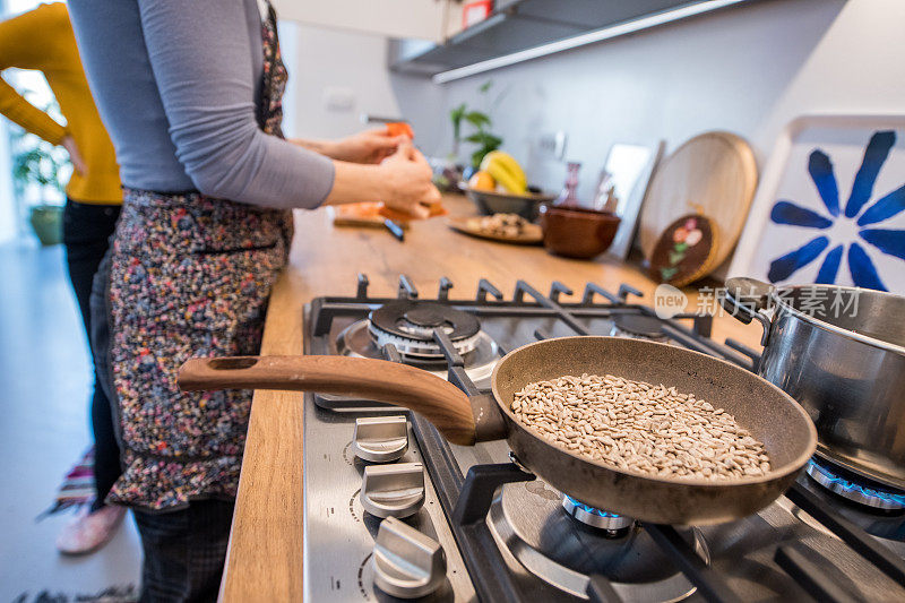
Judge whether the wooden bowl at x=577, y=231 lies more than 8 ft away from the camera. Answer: no
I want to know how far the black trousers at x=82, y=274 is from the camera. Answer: 4.9 ft
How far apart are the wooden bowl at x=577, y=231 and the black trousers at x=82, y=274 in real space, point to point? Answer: 3.8 ft
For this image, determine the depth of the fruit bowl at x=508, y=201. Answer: 6.0 ft
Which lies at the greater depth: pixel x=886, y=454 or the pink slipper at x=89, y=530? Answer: the pink slipper at x=89, y=530
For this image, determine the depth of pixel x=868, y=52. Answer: 3.4 ft
